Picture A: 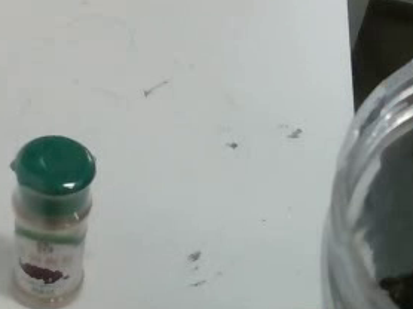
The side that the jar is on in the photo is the left.
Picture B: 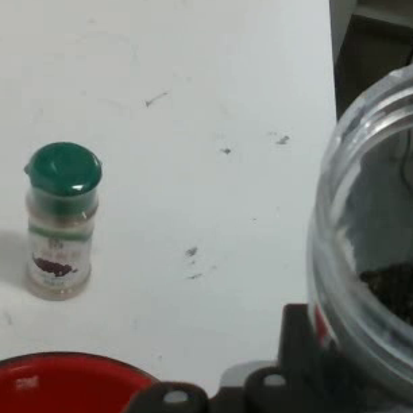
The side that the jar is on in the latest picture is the left.
